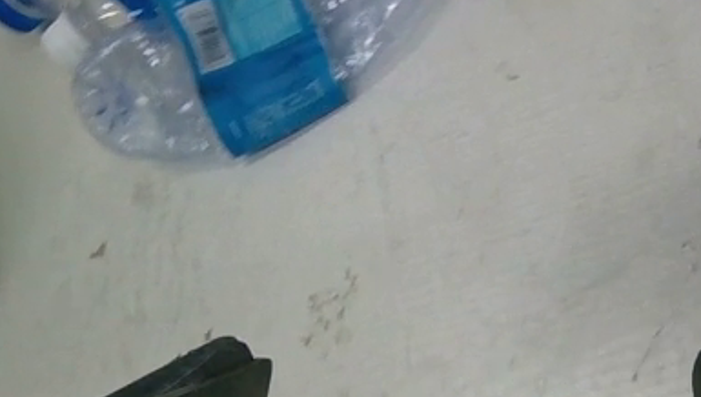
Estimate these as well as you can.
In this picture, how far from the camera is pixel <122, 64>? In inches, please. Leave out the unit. 15.7
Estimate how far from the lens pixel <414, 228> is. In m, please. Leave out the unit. 0.336
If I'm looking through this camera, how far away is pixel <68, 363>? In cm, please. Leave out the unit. 42.9
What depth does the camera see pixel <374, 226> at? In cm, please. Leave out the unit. 34.8
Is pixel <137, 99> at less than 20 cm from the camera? No.
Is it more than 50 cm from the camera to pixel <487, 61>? No.
